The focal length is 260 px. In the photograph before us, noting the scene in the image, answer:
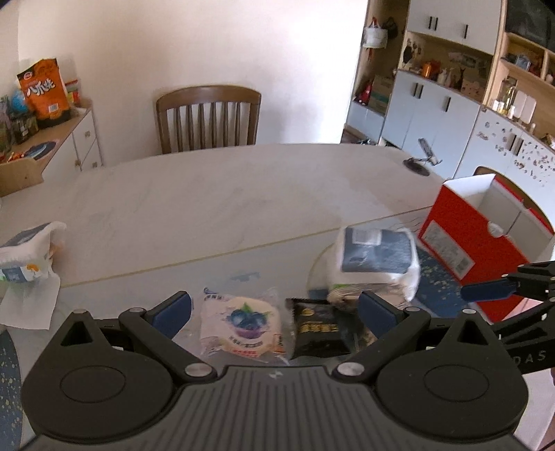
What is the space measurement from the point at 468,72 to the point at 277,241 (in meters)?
2.64

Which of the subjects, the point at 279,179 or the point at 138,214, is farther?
the point at 279,179

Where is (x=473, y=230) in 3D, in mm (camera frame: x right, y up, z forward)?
(278, 1, 286)

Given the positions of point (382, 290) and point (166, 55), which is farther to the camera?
point (166, 55)

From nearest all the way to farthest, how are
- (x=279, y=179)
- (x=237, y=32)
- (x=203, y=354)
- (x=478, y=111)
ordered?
(x=203, y=354), (x=279, y=179), (x=237, y=32), (x=478, y=111)

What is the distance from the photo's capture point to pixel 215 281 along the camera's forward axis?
0.945 feet

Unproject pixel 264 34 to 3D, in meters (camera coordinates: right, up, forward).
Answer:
(-0.045, 0.859, 0.899)

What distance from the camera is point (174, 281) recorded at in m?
0.28

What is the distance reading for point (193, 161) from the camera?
1.598ft

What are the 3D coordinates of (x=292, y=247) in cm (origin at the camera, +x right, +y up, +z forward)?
(2.4, -2.2, 34.5)

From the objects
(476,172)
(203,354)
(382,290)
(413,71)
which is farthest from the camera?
(413,71)

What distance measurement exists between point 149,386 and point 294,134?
1.39 meters

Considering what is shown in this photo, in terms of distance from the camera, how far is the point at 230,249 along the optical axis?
328 millimetres

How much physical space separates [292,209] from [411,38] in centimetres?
273.0

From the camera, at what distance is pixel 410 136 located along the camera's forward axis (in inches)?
86.56

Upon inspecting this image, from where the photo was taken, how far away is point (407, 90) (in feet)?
6.70

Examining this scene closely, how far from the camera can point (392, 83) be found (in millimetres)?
2194

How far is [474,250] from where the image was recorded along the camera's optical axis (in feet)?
0.95

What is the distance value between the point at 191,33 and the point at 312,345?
44.35 inches

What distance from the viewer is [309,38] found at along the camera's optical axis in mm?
971

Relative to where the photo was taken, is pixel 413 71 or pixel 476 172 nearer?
pixel 476 172

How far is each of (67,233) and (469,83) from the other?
272.8 centimetres

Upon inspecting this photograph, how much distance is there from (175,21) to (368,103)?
2456mm
